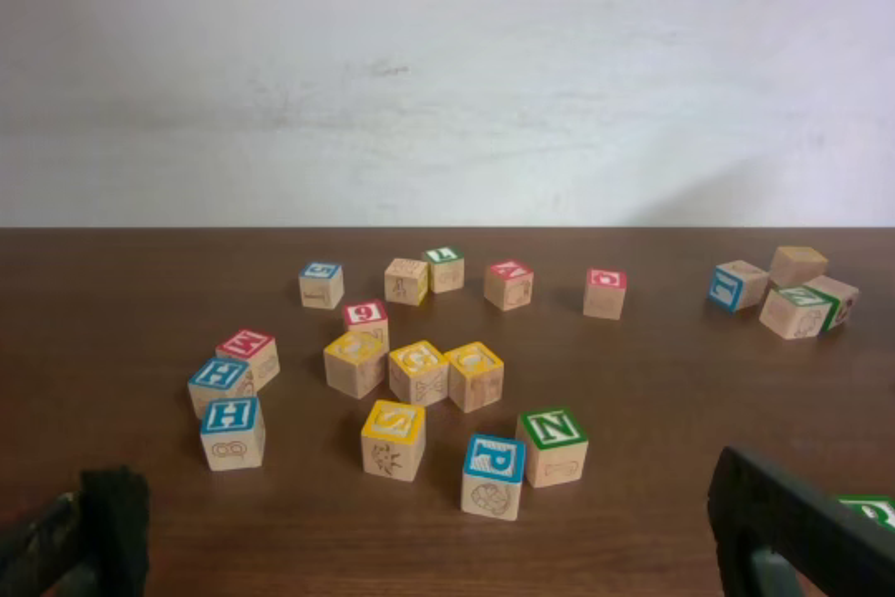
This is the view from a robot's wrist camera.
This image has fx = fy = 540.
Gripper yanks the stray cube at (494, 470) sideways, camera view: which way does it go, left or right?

left

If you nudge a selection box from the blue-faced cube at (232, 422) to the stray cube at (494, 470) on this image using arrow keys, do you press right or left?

right

